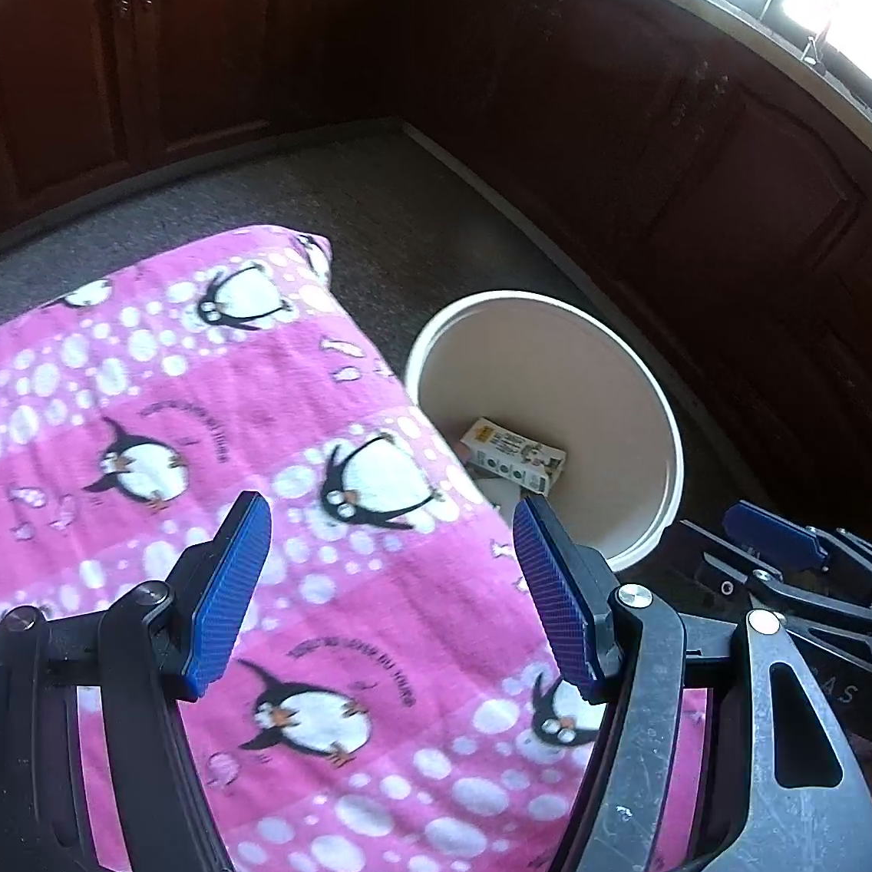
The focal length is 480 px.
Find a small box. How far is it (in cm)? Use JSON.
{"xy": [506, 454], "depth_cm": 53.7}
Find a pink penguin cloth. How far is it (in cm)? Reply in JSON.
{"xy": [391, 725], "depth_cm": 16.3}
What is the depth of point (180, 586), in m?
0.076
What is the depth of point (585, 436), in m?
0.508
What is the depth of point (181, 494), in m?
0.204
